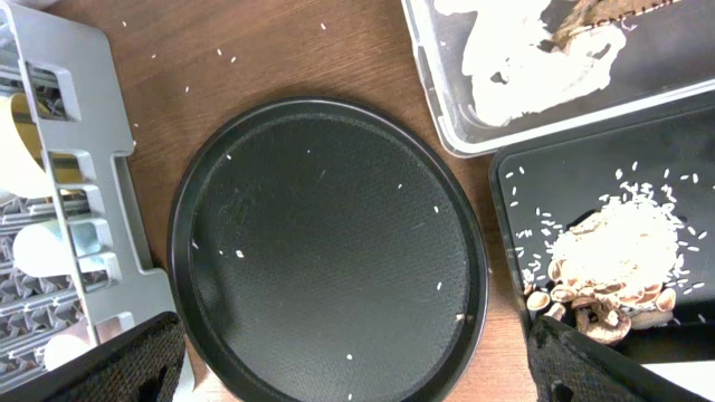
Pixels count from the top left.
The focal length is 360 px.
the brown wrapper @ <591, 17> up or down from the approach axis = up
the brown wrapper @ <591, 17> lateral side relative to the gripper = right
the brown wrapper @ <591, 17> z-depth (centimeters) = 27.0
